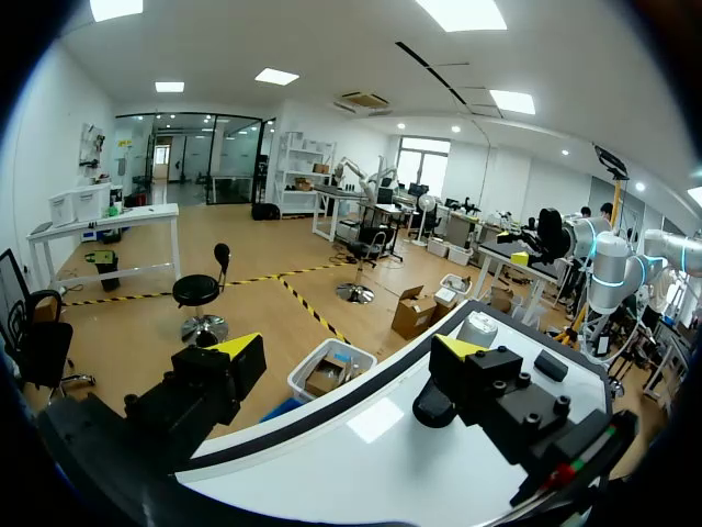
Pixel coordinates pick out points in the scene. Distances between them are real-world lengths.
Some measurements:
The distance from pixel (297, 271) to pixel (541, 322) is 3.0 m.
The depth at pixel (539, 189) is 3.5 m.
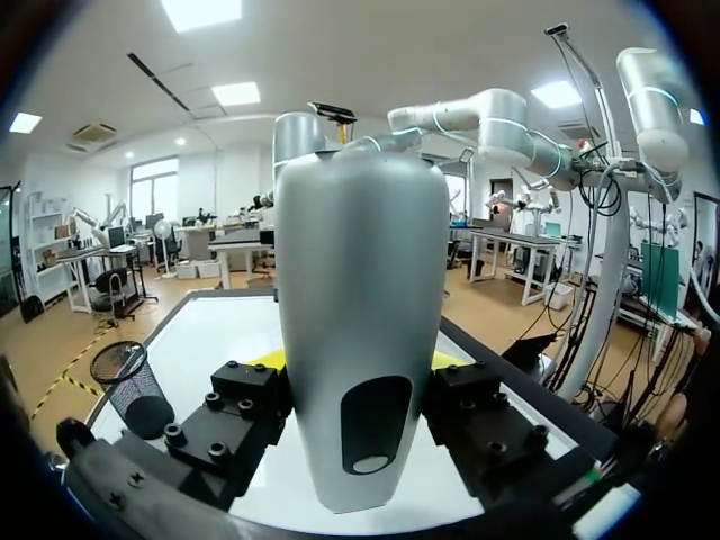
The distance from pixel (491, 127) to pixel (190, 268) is 4.0 m.
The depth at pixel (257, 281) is 2.3 m.
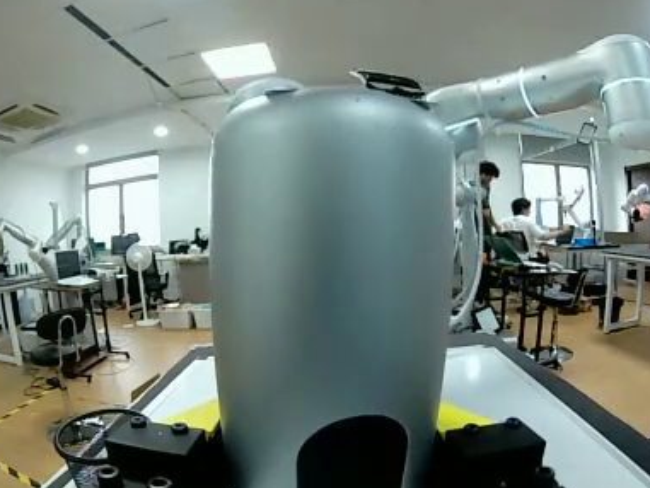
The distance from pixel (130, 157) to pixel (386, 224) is 6.4 m.
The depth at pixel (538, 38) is 2.4 m.
